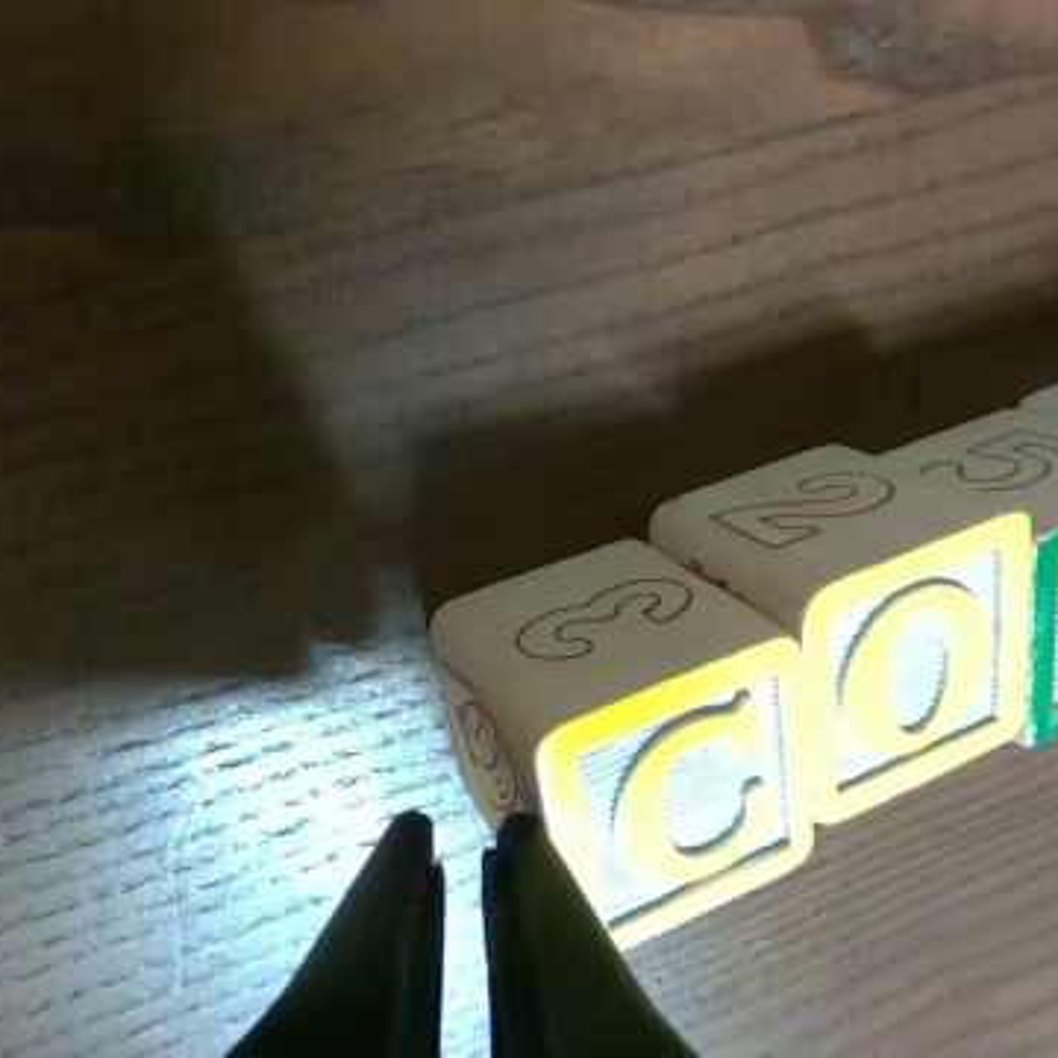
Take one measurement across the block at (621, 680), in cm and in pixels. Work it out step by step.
True size ≈ 4.1 cm
Opposite edges: (580, 556), (699, 912)
Size in pixels = √((699 - 580)² + (912 - 556)²) = 375 px
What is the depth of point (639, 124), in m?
0.103
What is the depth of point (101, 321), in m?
0.091
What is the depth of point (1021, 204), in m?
0.125
